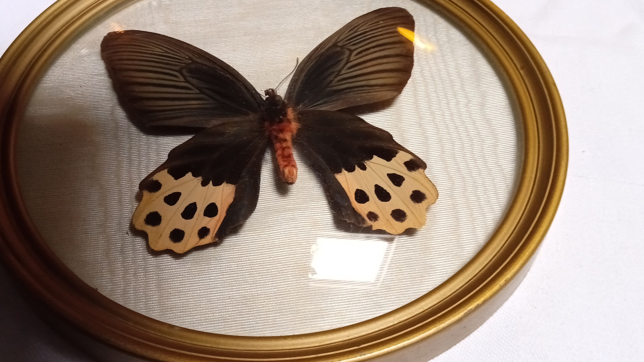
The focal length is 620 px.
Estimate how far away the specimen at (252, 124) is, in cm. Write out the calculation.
Edge pixels: (100, 53), (415, 25)
Real size ~ 9.7 cm
Apparent size = sqrt((415 - 100)**2 + (53 - 25)**2) = 316 px
Depth = focal length * real size / apparent size = 620 * 9.7 / 316 = 19.0 cm
